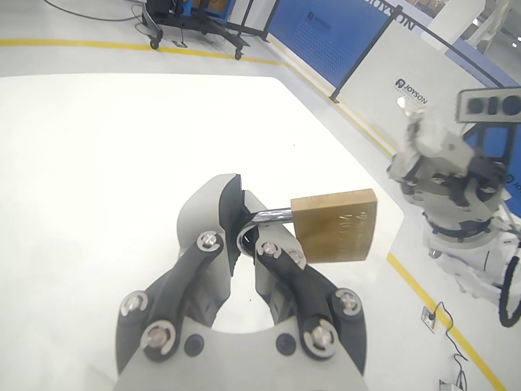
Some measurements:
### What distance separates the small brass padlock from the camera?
10.7 cm

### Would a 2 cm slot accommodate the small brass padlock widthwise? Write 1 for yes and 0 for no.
0

